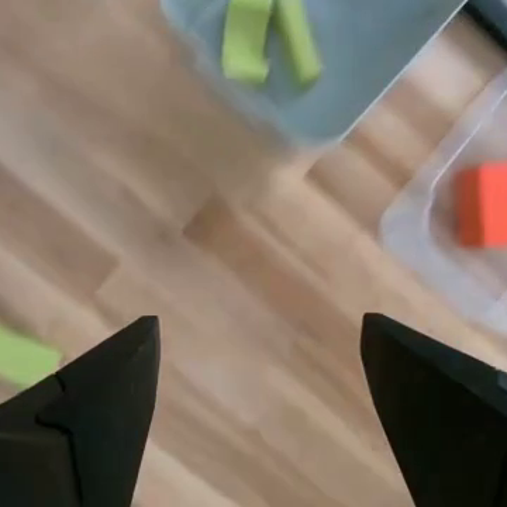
**Q: in the gripper frame, how should the end effector translate to align with the lime green block @ <3, 354>?
[A] left: 162 mm, then down: 118 mm
[B] right: 162 mm, then down: 118 mm
[C] right: 162 mm, then up: 118 mm
[D] left: 162 mm, then up: 118 mm**
A

**The lime green bar @ <293, 23>: lateral and vertical shift needed to align the TCP?
[A] right: 39 mm, then down: 96 mm
[B] right: 39 mm, then up: 96 mm
[C] left: 39 mm, then up: 96 mm
[D] left: 39 mm, then down: 96 mm**
B

**how far forward must the claw go to be level with the lime green bar @ <293, 23>
[A] 260 mm
[B] 58 mm
[C] 122 mm**
A

**how far ahead along the gripper direction is the lime green block @ <3, 354>
[A] 173 mm
[B] 360 mm**
A

